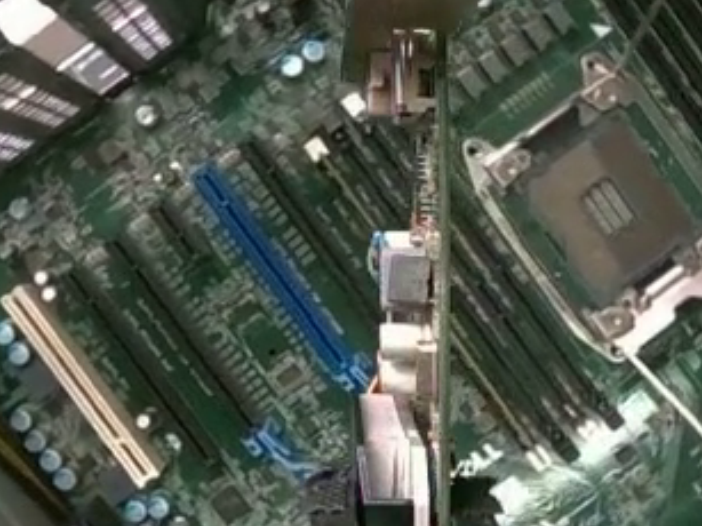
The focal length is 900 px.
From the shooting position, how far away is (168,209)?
1.081 feet

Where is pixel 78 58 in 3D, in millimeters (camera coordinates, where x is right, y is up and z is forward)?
(-84, 63, 274)

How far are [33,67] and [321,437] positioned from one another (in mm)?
170

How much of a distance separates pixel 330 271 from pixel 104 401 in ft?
0.310

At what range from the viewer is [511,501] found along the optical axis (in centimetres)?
34.6

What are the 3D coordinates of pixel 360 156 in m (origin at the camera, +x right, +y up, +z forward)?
(0.003, 0.040, 0.334)

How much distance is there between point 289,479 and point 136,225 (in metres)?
0.112

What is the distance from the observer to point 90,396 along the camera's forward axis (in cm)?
32.7

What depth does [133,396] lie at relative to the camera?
1.112ft

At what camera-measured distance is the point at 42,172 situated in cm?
33.5

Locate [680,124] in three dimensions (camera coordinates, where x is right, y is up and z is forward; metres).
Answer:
(0.126, 0.053, 0.343)

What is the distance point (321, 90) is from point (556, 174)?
3.71 inches

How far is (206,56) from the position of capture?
335mm

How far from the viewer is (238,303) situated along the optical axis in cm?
33.9

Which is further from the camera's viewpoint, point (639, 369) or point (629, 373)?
point (629, 373)

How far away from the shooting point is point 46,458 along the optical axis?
0.332 meters

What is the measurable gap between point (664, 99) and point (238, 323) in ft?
0.600

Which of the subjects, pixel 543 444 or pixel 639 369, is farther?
pixel 543 444

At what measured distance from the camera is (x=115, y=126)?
33.5 centimetres

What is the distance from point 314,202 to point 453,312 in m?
0.067
